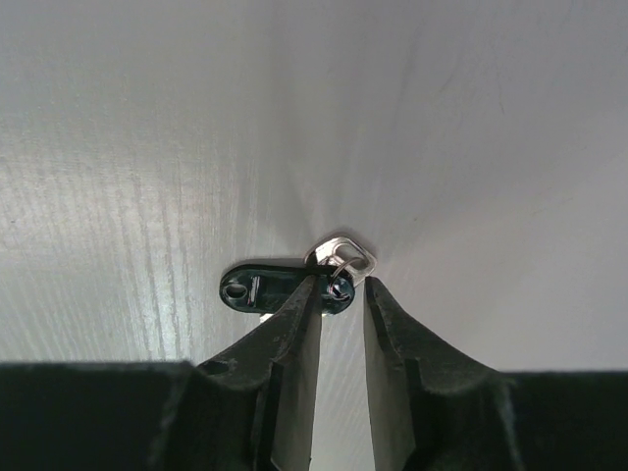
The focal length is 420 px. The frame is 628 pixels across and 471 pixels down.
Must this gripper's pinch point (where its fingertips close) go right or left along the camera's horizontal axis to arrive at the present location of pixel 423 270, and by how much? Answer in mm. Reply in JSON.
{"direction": "right", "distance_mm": 34}

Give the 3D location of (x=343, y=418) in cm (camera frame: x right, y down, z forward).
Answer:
(1.7, 10.2, 23.5)

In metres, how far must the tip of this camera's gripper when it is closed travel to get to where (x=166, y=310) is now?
0.06

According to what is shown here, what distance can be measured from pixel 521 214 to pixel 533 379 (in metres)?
0.14

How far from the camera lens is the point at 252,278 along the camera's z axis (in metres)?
0.15

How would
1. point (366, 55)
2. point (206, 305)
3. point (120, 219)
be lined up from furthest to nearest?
point (206, 305) → point (120, 219) → point (366, 55)

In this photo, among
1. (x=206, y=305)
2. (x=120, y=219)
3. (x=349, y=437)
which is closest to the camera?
(x=120, y=219)

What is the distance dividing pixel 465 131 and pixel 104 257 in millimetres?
120

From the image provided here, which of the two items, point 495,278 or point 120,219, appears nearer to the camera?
point 120,219

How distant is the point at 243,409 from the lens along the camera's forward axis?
1.80 inches

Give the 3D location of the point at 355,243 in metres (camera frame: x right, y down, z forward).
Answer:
(0.015, 0.003, 0.149)

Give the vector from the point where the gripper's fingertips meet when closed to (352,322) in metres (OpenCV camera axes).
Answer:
(0.007, 0.020, 0.030)

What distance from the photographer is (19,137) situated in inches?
4.35

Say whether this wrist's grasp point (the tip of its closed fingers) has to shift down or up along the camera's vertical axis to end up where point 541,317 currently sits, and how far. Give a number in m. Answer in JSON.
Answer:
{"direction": "down", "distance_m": 0.024}

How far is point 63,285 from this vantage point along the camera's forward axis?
142 mm

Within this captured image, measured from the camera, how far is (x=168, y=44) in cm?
10.2

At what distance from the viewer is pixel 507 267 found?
0.570 ft

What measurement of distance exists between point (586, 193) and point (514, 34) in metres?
0.08

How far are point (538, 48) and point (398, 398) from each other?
0.11 m

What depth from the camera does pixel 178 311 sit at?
159mm

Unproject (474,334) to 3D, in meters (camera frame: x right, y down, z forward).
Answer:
(0.080, 0.049, 0.203)

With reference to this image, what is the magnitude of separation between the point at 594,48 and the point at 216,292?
5.71 inches

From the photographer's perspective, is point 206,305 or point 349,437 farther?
point 349,437

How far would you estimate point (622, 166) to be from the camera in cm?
14.8

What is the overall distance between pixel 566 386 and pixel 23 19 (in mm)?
119

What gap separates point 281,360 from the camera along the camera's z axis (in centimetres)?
7.7
